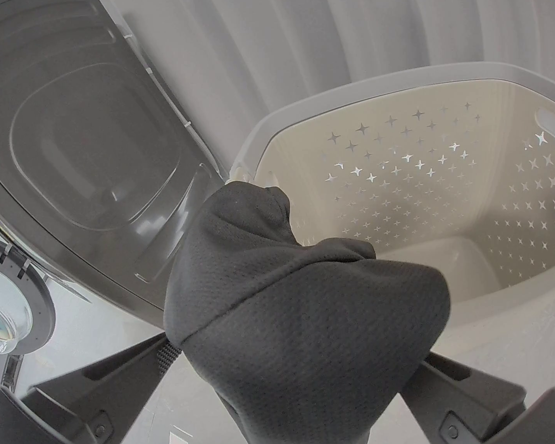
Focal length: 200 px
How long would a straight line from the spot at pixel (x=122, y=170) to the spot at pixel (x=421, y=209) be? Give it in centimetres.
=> 51.9 centimetres
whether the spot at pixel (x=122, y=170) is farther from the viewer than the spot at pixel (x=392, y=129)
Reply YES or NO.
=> YES
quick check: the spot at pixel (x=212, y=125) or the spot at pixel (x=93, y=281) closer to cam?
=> the spot at pixel (x=93, y=281)
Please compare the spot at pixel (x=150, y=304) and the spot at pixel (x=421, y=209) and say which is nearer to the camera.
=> the spot at pixel (x=150, y=304)
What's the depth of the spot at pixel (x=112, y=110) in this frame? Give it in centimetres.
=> 25.1 centimetres
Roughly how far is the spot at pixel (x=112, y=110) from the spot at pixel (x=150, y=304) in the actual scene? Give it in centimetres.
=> 33.4 centimetres
